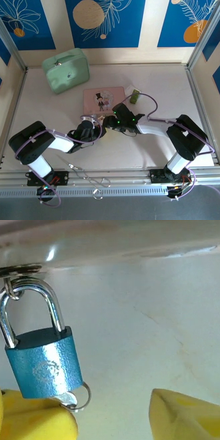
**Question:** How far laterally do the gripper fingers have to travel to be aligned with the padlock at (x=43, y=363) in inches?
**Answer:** Should be 0.5 inches to the left.

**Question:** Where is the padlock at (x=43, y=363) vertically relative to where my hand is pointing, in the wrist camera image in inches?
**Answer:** Should be 0.4 inches up.

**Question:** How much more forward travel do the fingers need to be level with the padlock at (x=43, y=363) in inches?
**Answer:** Around 0.3 inches to go.

